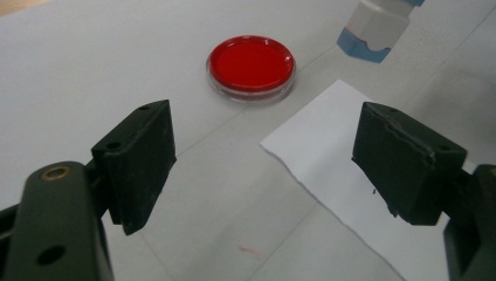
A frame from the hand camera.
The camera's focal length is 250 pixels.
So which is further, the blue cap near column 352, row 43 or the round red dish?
The round red dish.

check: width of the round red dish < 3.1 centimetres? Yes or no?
No.

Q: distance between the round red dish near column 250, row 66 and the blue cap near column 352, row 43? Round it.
Roughly 11 centimetres.

